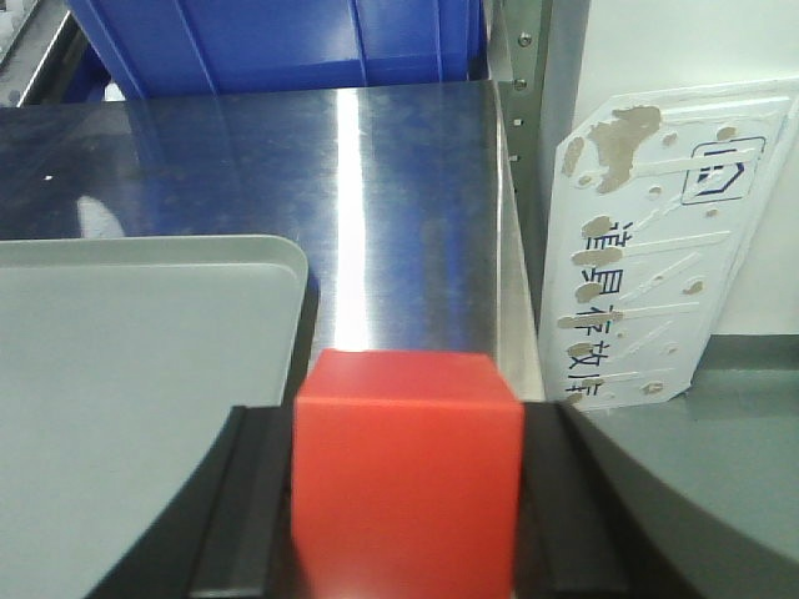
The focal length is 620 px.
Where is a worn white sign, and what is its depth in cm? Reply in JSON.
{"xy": [649, 238], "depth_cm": 89.5}
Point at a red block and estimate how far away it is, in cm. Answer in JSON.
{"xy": [406, 479], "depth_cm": 8.7}
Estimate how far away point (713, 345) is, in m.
1.12
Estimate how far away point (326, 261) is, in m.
0.39
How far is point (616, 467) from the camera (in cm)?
8.8
